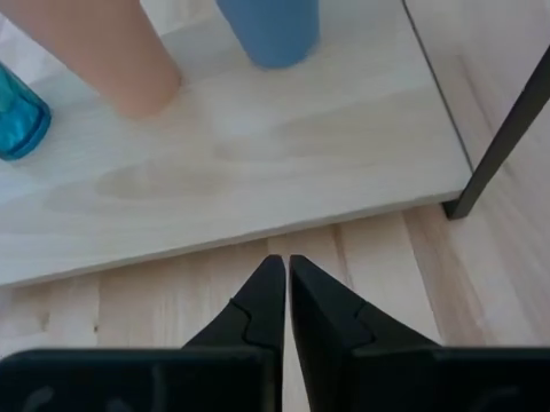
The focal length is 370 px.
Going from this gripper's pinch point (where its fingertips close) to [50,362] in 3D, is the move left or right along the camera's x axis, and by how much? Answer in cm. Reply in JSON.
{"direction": "left", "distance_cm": 2.4}

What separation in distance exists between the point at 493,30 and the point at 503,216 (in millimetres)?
154

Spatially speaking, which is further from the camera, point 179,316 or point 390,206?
point 179,316

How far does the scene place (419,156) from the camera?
22.3cm

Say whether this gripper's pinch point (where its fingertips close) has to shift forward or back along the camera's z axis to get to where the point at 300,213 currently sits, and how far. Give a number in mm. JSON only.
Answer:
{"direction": "forward", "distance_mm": 119}

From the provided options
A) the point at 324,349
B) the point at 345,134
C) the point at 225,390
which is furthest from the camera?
the point at 345,134

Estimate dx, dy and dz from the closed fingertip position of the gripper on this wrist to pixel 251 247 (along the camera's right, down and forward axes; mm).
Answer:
(-21, 11, 165)

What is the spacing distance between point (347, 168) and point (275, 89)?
8.3cm

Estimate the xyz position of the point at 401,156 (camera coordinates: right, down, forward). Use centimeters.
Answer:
(7.5, -3.0, 22.6)

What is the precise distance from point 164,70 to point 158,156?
64 mm

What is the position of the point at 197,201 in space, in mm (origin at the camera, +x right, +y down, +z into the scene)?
(-53, -3, 249)

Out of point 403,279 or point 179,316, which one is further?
point 179,316

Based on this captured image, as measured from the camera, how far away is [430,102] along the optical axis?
0.235 metres

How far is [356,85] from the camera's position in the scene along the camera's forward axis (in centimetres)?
25.3

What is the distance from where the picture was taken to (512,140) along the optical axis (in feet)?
0.521

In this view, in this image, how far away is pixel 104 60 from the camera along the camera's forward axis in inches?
9.12

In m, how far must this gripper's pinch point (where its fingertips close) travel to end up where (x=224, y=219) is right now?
0.135

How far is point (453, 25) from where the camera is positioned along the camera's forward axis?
306 mm

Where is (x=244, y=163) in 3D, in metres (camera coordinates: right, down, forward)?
(-0.021, -0.029, 0.251)

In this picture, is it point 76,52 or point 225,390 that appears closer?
point 225,390

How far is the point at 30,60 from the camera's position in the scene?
43.2cm

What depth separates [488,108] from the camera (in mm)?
273

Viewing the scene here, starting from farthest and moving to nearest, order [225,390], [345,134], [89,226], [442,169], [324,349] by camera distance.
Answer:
[89,226] > [345,134] > [442,169] > [324,349] > [225,390]

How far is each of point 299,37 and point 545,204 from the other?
0.617ft

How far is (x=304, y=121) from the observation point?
25.2 centimetres

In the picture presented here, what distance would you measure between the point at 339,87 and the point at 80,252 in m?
0.215

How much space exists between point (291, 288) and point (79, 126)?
282 millimetres
